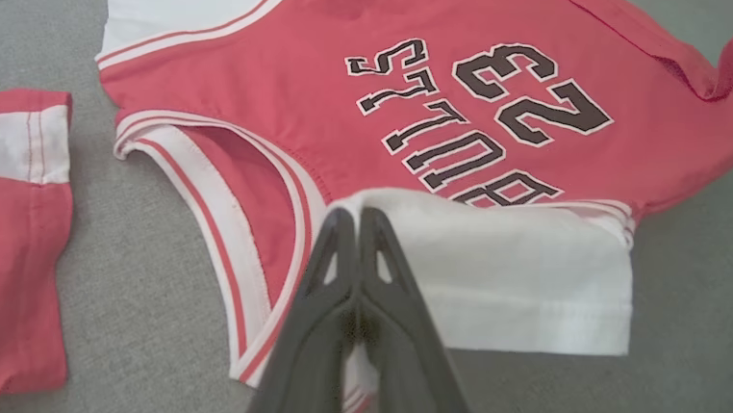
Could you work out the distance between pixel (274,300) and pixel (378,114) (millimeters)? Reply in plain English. It's about 129 mm.
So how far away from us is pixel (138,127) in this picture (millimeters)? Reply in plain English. Pixel (138,127) sits about 239 mm away.
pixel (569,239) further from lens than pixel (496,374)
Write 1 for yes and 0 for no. 0
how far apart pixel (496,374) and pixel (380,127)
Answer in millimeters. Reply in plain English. Best guess: 146 mm.
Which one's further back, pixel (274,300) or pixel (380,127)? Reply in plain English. Pixel (380,127), by depth.
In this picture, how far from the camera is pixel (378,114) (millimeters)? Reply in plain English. I'd estimate 283 mm.
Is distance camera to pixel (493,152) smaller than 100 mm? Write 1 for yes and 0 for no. 0
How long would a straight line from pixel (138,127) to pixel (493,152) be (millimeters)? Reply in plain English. approx 199 mm
